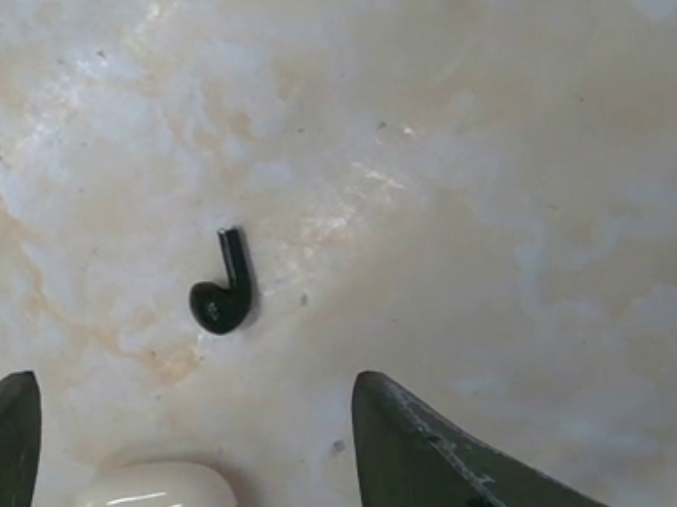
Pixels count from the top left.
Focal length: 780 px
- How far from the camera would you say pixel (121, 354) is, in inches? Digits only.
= 9.6
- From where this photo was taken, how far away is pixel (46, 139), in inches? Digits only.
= 9.8
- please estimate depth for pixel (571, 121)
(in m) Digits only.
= 0.214
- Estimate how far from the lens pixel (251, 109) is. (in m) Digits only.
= 0.233
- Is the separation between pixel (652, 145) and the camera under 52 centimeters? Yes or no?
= yes
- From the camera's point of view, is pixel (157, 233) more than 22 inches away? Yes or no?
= no
